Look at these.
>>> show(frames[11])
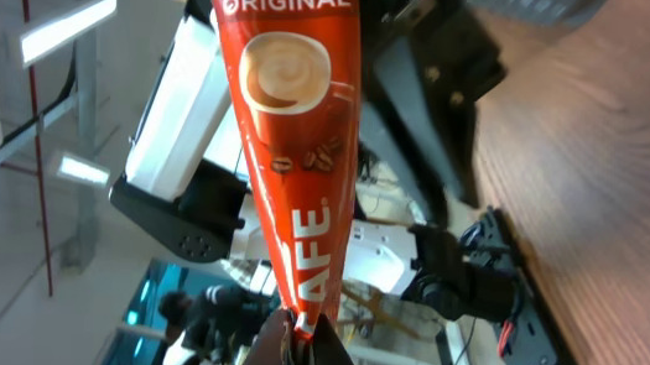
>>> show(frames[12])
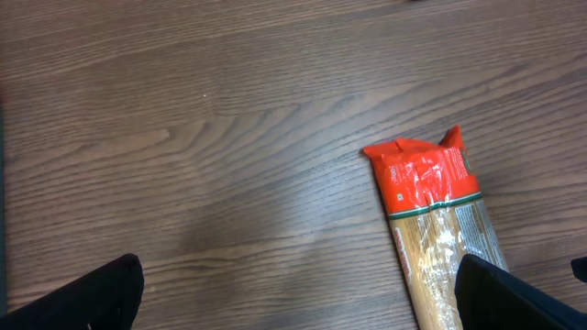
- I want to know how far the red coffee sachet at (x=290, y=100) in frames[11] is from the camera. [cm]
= 7.2
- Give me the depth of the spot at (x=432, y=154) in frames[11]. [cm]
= 18.1
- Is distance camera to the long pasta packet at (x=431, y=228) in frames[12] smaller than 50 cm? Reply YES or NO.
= YES.
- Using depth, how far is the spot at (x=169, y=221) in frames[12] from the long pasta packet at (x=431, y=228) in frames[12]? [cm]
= 23.4
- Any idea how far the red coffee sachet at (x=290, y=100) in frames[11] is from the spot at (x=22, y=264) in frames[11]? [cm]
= 604.6
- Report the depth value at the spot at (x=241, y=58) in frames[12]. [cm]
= 30.6
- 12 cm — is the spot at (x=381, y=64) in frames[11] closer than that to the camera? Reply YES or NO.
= NO.
